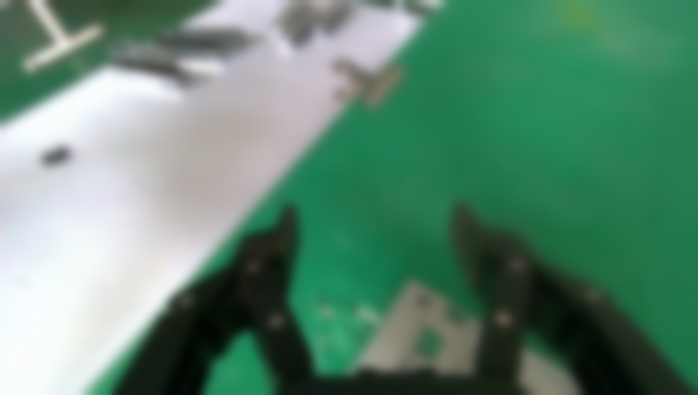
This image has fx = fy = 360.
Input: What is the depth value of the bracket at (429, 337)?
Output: 20.8 cm.
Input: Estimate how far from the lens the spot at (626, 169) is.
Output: 28.8 cm.
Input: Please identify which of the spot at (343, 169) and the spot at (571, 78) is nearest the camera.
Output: The spot at (343, 169).
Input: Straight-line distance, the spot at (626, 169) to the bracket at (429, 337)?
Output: 22.2 cm.
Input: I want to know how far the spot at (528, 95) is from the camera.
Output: 34.6 cm.
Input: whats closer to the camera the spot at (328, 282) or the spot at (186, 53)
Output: The spot at (328, 282).
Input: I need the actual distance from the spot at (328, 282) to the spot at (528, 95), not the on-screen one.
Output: 27.0 cm.
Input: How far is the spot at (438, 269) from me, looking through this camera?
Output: 23.6 cm.
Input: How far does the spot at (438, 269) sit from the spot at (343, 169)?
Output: 10.9 cm.
